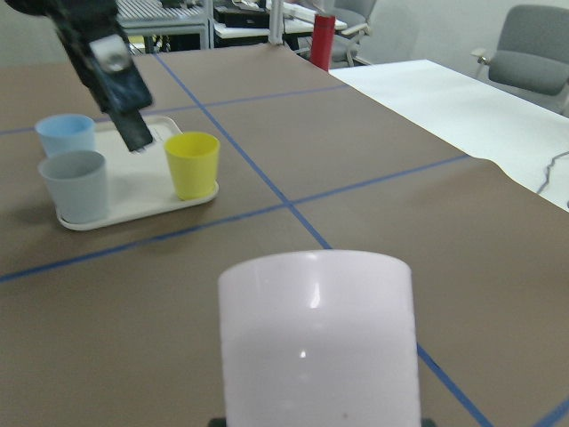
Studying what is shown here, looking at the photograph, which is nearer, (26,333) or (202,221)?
(26,333)

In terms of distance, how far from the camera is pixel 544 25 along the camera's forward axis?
218.5cm

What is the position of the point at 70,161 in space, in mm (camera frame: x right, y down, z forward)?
(-285, -67, 545)

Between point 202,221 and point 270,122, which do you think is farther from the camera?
point 270,122

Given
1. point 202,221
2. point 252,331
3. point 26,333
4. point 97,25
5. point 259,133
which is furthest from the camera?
point 259,133

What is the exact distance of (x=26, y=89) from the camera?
0.911m

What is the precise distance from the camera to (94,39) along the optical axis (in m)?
0.287

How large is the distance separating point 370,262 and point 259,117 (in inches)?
30.64

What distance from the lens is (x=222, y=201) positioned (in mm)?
617

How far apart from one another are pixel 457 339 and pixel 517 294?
0.119 metres

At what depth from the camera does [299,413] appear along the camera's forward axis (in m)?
0.111

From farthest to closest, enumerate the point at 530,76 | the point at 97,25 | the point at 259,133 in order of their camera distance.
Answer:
the point at 530,76 > the point at 259,133 > the point at 97,25

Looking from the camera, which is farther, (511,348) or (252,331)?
(511,348)

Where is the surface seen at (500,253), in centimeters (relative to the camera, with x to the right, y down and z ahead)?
(29.4, 5.6, 56.1)

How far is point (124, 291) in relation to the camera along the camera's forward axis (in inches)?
18.36

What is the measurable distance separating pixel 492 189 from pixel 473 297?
0.897 feet

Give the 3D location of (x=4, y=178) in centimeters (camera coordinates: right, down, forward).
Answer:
(-43.1, -5.2, 63.0)

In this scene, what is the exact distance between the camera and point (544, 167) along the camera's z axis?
0.987 meters

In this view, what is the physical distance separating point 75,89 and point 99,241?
0.560 metres

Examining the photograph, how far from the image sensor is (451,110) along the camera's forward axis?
1.244 meters

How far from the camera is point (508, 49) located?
2.338m

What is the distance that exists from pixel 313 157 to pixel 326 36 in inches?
23.88

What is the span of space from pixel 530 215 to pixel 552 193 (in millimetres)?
330
